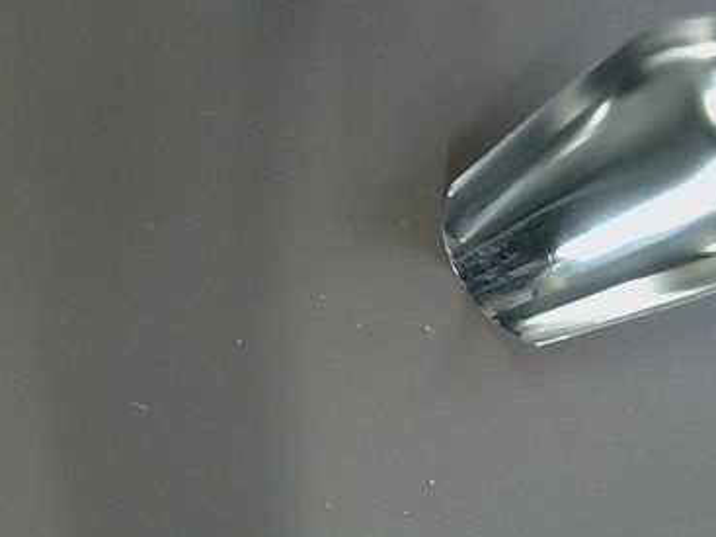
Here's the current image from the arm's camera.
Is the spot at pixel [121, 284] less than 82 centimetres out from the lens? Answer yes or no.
Yes
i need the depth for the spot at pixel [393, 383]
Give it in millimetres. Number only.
362
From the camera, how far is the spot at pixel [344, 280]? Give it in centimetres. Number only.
36.1
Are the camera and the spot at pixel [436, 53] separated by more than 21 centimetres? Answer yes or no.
Yes
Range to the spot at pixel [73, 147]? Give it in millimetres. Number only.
365
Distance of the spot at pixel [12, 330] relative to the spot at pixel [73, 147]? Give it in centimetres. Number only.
7.6
